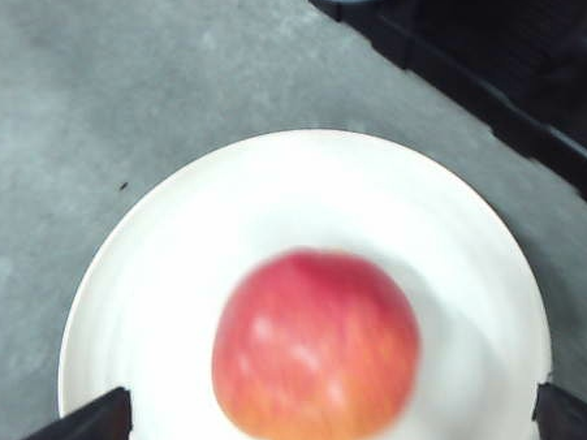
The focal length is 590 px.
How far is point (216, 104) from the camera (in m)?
0.310
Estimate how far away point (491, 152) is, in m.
0.281
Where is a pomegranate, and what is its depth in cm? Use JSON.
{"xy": [316, 350], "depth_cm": 18.8}
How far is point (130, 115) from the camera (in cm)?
31.5
